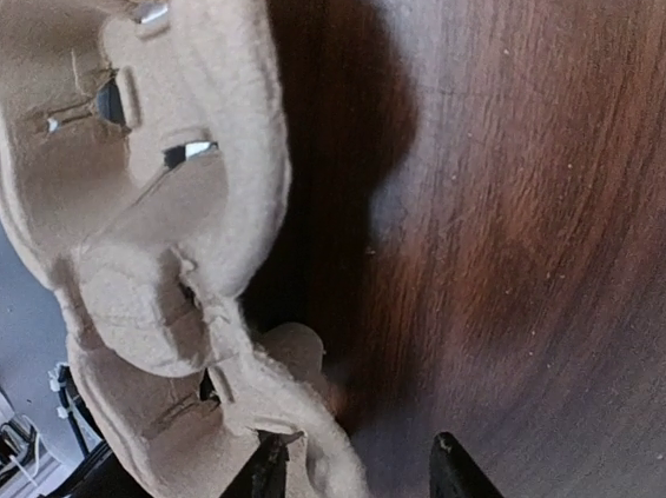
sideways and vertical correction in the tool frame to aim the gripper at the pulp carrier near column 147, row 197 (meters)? It's 0.056 meters left and 0.059 meters up in the gripper's frame.
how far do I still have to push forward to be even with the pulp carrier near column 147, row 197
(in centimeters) Around 3.0 centimeters forward.
